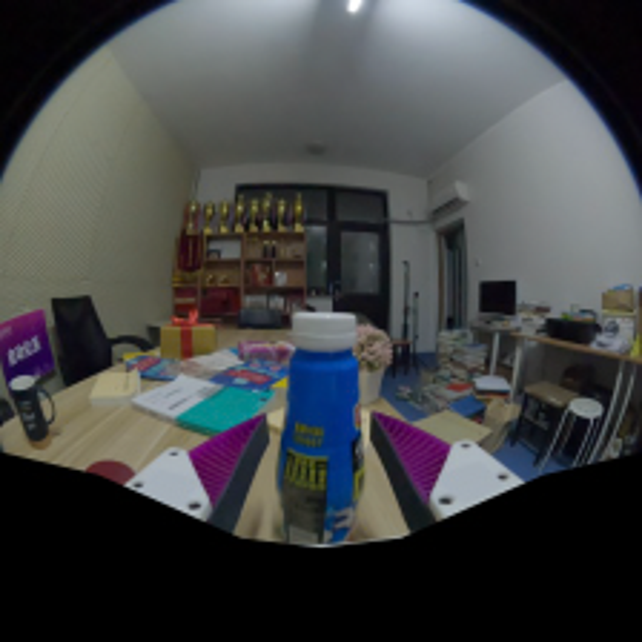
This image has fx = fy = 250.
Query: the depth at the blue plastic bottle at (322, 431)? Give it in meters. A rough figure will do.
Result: 0.1m.
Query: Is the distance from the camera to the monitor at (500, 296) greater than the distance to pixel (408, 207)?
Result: Nope.
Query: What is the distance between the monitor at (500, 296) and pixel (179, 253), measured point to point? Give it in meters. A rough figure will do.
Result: 3.9m.
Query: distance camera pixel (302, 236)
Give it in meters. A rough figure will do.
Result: 3.1m.
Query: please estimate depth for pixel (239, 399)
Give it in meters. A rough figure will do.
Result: 0.5m.
